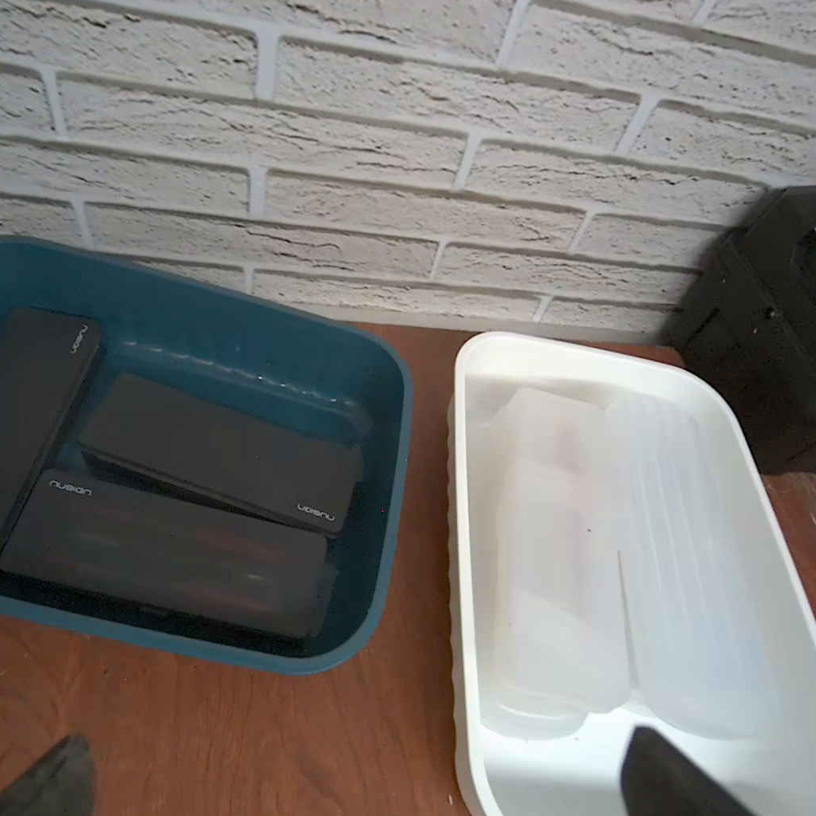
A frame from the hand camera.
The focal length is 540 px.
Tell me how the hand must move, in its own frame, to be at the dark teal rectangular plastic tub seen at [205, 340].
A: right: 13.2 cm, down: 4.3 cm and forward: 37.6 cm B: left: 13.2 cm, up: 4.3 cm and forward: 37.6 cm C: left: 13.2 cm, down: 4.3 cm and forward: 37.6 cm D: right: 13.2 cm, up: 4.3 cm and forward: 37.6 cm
C
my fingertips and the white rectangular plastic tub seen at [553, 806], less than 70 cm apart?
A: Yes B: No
A
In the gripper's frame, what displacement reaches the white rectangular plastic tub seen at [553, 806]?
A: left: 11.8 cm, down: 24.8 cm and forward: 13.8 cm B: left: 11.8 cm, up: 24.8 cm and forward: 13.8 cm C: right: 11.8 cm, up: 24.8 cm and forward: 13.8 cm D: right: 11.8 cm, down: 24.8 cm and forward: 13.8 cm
D
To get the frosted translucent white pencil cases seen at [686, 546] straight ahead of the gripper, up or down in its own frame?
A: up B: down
B
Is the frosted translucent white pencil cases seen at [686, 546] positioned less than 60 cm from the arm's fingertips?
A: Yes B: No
A
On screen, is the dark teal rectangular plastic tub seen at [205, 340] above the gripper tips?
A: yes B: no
A
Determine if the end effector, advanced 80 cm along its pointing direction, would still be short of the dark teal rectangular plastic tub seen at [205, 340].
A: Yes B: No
B
